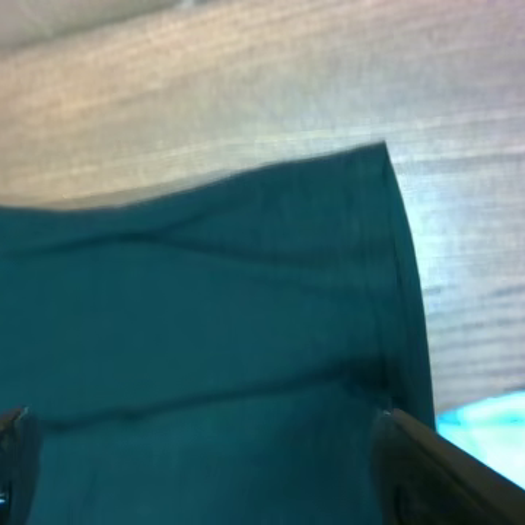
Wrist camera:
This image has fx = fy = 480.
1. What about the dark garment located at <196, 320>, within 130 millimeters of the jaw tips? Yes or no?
No
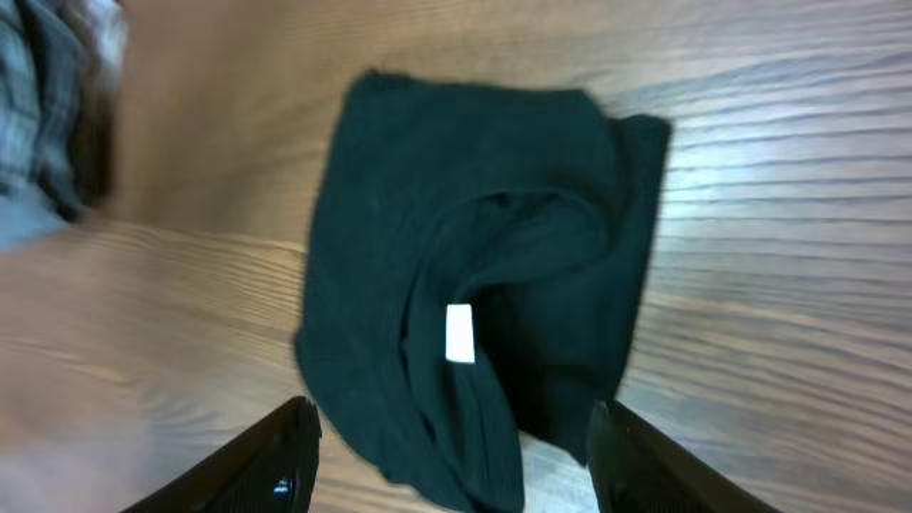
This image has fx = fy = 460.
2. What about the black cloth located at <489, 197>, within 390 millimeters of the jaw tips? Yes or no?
Yes
